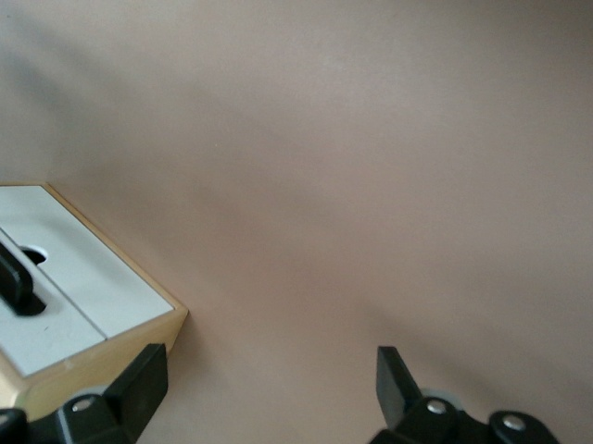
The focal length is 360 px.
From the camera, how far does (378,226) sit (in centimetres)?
35.1

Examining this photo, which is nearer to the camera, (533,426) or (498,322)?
(533,426)

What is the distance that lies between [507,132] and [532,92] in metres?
0.035

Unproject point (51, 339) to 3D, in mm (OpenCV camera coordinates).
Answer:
(-242, 113, 348)

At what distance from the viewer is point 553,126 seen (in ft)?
0.918

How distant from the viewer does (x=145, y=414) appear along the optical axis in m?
0.130

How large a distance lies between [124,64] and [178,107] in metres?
0.110

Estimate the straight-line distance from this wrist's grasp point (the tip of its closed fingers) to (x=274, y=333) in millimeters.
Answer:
268

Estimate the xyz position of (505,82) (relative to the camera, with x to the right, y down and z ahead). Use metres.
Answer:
(0.169, -0.115, 0.290)

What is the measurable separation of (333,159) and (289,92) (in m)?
0.086

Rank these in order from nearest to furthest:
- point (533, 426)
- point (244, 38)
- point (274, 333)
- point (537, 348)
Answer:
point (533, 426)
point (537, 348)
point (244, 38)
point (274, 333)

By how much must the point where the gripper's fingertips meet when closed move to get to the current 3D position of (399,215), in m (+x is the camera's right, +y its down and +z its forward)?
(0.107, -0.067, 0.177)

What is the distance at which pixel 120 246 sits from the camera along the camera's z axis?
1.696ft

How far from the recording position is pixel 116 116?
485mm

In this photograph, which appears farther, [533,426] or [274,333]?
[274,333]

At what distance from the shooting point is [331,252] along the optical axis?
377 millimetres

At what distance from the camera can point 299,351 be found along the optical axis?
16.16 inches

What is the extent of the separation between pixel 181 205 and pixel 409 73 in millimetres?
305

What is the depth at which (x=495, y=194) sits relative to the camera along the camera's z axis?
0.997 feet

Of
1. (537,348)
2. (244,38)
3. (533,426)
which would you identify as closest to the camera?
(533,426)

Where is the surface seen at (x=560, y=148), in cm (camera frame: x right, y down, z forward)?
(20.6, -5.9, 28.0)

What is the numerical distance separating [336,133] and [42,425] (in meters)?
0.314

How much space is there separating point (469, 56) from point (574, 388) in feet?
0.961

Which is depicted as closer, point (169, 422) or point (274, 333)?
point (274, 333)

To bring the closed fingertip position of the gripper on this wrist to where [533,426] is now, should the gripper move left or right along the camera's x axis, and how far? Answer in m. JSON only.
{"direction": "right", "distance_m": 0.072}

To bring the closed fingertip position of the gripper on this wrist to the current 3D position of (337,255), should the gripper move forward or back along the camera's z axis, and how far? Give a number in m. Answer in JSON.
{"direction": "forward", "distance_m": 0.210}

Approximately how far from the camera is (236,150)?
409 mm
